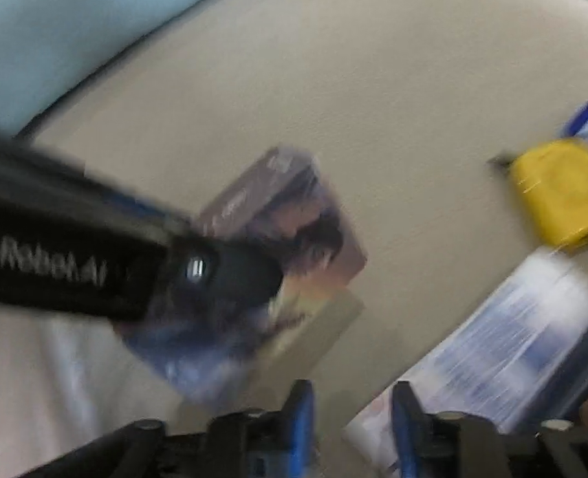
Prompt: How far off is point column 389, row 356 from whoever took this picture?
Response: 20.5 cm

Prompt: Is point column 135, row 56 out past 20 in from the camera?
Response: No

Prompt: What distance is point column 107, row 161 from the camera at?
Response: 30.7 cm

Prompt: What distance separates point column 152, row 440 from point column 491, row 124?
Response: 23.5 cm

